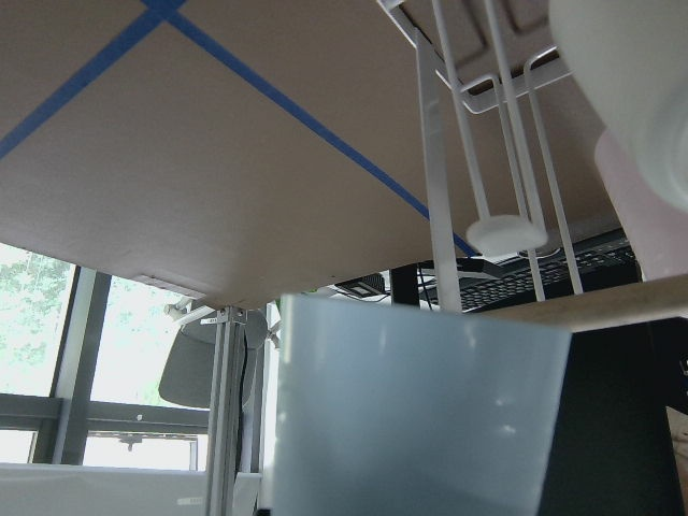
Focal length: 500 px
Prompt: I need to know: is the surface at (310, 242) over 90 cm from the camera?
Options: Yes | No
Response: No

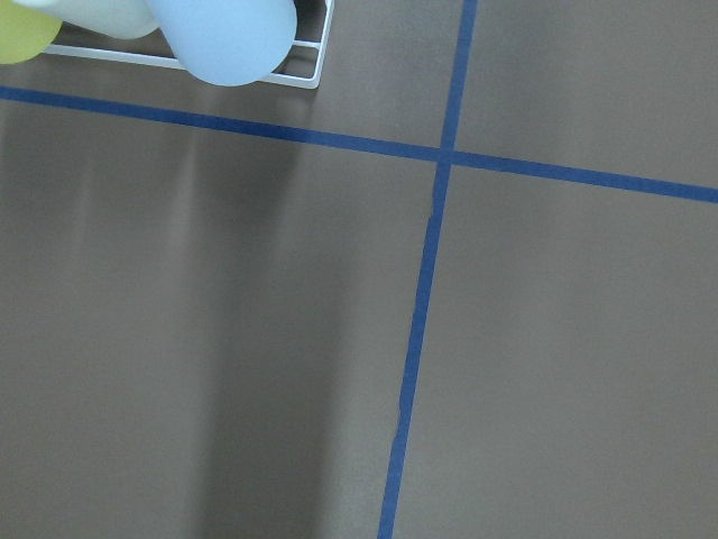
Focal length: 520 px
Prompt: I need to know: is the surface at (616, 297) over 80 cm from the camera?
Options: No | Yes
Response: No

